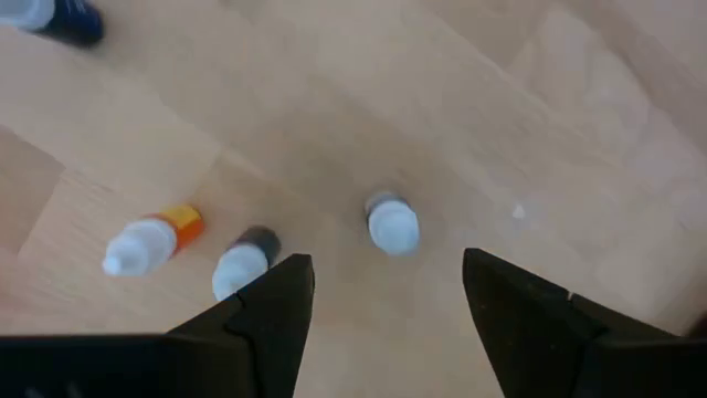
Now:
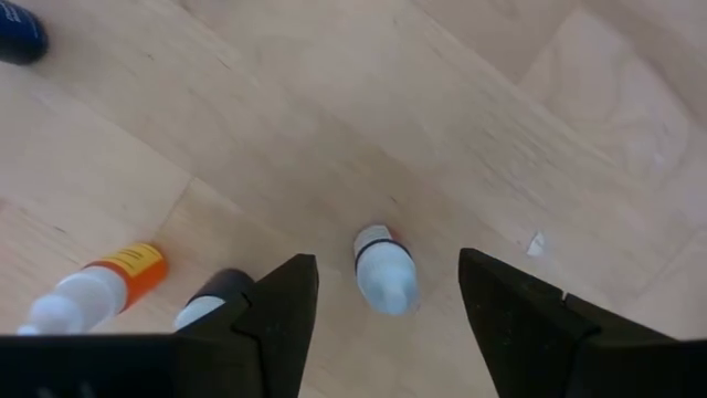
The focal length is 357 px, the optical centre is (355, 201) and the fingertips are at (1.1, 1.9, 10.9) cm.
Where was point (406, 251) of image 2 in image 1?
[410, 207]
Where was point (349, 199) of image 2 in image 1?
[361, 166]
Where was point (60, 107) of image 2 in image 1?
[112, 86]
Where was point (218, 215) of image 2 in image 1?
[245, 180]
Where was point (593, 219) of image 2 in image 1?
[568, 187]
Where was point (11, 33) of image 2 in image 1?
[76, 23]
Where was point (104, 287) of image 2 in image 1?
[163, 235]
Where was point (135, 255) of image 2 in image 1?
[179, 212]
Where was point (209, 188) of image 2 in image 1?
[238, 158]
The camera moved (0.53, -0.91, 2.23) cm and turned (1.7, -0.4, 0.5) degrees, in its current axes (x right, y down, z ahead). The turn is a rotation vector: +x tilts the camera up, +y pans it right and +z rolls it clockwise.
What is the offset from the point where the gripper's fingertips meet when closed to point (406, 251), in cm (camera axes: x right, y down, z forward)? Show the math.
Match in image 1: (410, 207)
Lens distortion: small
Corrected for the turn = (410, 207) rotated by (-1.7, 0.4, -0.5) degrees = (413, 217)
Disparity in y = 217 - 251 = -34 px
Pixels from centre = 217 - 201 = 16 px
Depth = (focal length · move down - pixels from centre · move ahead) / disparity = (357 · (-0.91) - 16 · 2.23) / (-34) = (-324.87 - 35.68) / (-34) = -360.55 / (-34) = 10.6 cm
Right of the camera = (x - centre x) · depth / focal length = (406 - 355) · 10.6 / 357 = 1.5 cm
Down from the camera = (y - centre y) · depth / focal length = (251 - 201) · 10.6 / 357 = 1.5 cm
Offset = (right, down, depth) - fingertips = (1.5, 1.5, 10.6) - (1.1, 1.9, 10.9) = (0.4, -0.4, -0.3) cm
Would closing now pinch that exact spot? yes
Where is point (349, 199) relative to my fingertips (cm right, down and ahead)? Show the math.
Match in image 1: (361, 166)
Lens distortion: small
Corrected for the turn = (361, 166) rotated by (-1.7, 0.4, -0.5) degrees = (363, 177)
Disparity in y = 177 - 199 = -22 px
Pixels from centre = 177 - 201 = -24 px
Depth = (focal length · move down - pixels from centre · move ahead) / disparity = (357 · (-0.91) - (-24) · 2.23) / (-22) = (-324.87 - (-53.52)) / (-22) = -271.35 / (-22) = 12.3 cm
Right of the camera = (x - centre x) · depth / focal length = (349 - 355) · 12.3 / 357 = -0.2 cm
Down from the camera = (y - centre y) · depth / focal length = (199 - 201) · 12.3 / 357 = -0.1 cm
Offset = (right, down, depth) - fingertips = (-0.2, -0.1, 12.3) - (1.1, 1.9, 10.9) = (-1.3, -2.0, 1.4) cm
Would closing now pinch that exact spot? no
